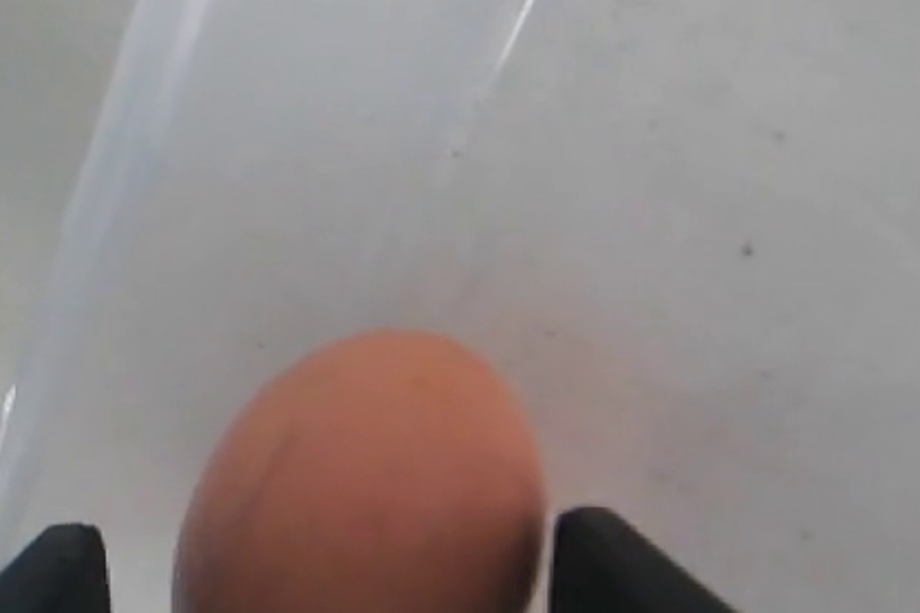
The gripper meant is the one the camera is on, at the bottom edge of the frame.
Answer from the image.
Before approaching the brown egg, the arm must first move 0.003 metres to the right and 0.008 metres up.
